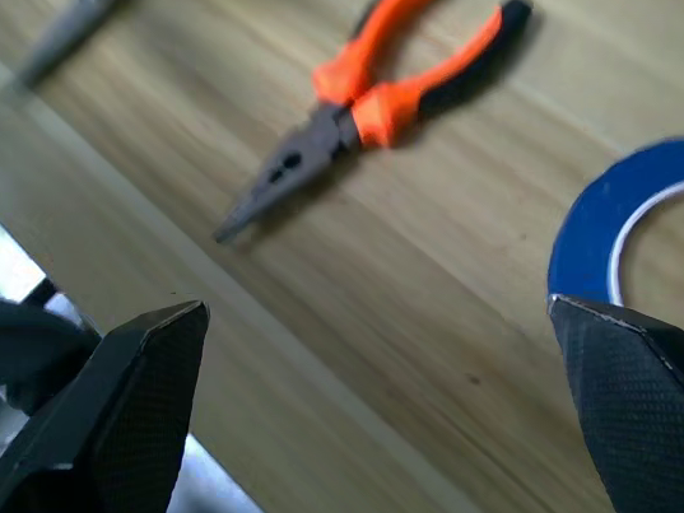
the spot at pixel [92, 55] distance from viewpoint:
243 mm
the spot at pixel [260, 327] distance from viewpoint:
193 mm
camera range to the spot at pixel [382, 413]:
179 mm
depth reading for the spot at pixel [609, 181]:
187 mm
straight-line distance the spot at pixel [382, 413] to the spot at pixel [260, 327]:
56 mm
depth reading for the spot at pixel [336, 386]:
184 mm
